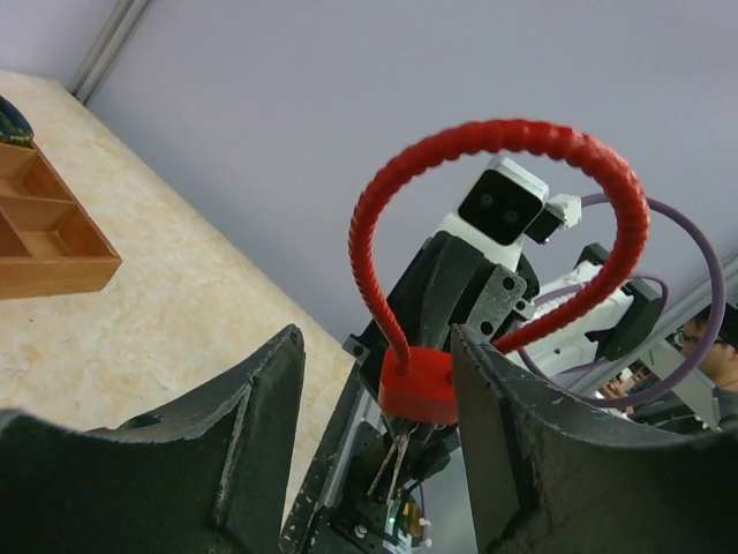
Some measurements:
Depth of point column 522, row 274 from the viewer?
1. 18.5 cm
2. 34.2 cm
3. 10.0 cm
2.
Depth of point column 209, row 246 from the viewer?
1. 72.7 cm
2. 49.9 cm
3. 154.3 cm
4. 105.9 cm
1.
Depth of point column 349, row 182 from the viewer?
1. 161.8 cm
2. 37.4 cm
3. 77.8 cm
3.
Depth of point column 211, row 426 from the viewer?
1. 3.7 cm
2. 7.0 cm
2.
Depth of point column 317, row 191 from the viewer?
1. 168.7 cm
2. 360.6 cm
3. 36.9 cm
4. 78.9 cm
4.
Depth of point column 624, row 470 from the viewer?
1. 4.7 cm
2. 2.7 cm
1.
